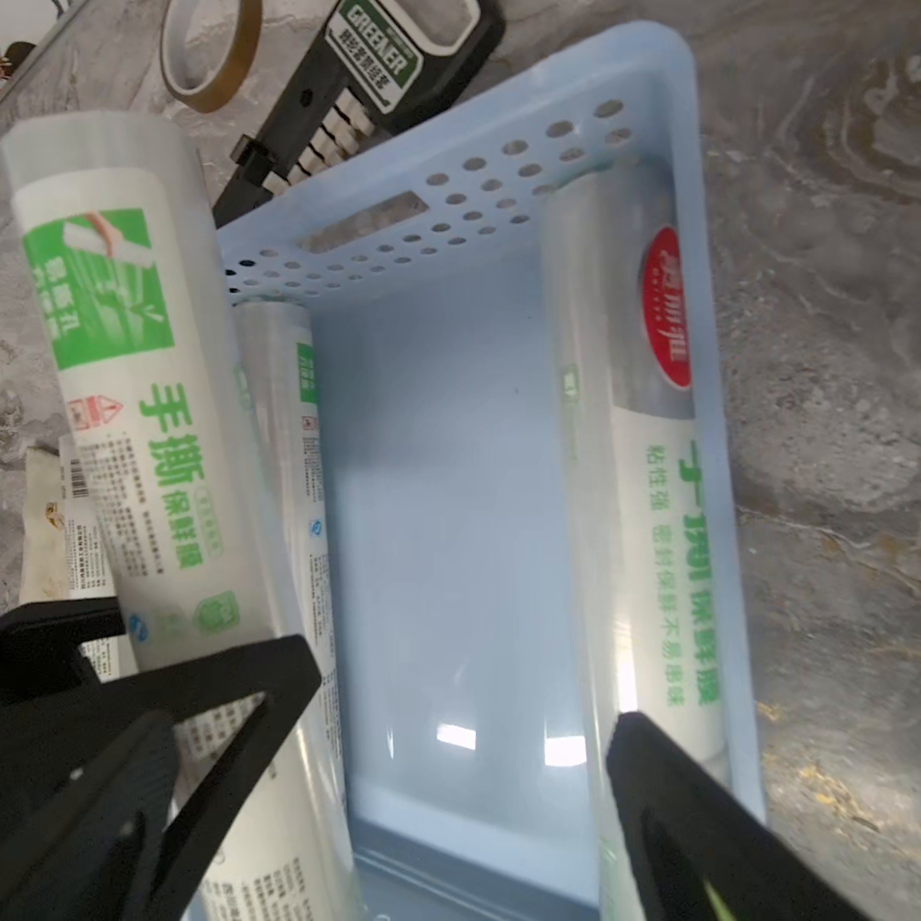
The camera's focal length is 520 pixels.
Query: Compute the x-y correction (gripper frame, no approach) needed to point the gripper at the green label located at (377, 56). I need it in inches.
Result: left: 0.6 inches, up: 5.5 inches
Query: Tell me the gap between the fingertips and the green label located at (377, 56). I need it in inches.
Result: approximately 11.6 inches
